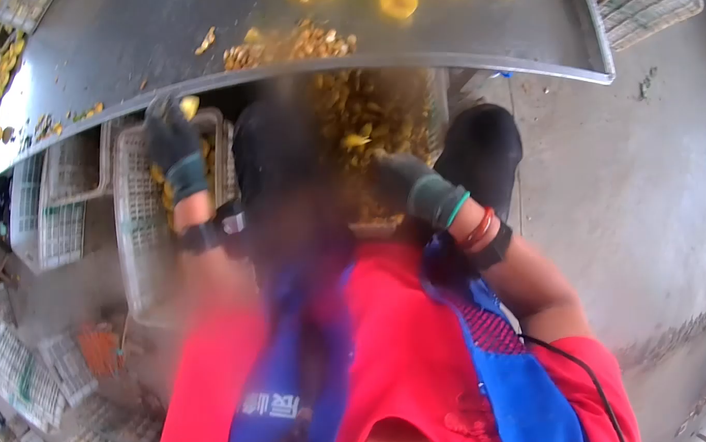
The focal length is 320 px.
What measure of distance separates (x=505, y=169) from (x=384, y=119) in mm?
358

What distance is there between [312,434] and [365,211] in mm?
654

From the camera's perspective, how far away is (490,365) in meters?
0.229

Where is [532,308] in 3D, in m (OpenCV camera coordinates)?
(0.220, 0.111, 0.339)

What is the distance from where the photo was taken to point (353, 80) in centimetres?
71.2

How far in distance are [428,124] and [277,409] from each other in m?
0.705

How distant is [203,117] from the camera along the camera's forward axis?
651 millimetres

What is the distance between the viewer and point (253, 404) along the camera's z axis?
0.197 meters

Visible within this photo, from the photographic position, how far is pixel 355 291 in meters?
0.319

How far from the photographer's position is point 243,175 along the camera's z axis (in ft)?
1.582

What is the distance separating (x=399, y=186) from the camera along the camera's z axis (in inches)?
15.39

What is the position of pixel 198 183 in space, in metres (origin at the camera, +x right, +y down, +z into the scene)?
(-0.197, -0.047, 0.367)

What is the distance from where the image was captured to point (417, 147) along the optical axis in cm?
77.0

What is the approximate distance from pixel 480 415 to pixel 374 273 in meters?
0.211

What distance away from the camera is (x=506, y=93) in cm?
87.0

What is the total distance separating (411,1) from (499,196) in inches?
14.76

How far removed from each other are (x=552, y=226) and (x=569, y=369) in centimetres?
83.9

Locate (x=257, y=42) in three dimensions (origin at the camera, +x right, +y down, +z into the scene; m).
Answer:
(-0.185, -0.321, 0.498)
